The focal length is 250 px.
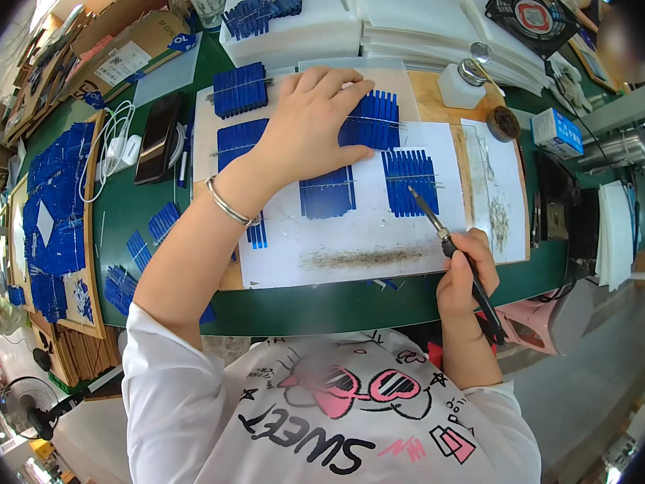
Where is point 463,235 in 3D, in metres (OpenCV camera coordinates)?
(0.140, -0.006, 0.219)

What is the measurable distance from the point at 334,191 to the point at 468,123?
22.7 cm

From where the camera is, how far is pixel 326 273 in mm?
298

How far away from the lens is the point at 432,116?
290mm

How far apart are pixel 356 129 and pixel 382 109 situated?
0.127ft

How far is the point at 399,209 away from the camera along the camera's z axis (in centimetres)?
29.1

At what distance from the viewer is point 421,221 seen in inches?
11.43

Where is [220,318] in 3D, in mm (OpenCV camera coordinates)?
(-153, 114, 338)

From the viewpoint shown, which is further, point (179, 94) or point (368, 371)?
point (179, 94)

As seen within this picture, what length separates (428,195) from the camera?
288mm

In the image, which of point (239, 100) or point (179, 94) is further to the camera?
point (179, 94)

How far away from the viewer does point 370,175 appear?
0.291 metres

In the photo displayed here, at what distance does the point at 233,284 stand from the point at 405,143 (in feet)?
0.932

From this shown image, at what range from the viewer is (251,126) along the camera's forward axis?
286mm

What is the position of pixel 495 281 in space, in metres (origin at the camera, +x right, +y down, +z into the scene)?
(0.190, 0.042, 0.222)

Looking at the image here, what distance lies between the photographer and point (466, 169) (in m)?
0.288

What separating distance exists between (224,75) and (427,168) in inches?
12.02

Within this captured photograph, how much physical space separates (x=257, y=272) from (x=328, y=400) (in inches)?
6.86

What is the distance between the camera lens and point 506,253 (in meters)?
0.288

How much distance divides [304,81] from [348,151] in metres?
0.085
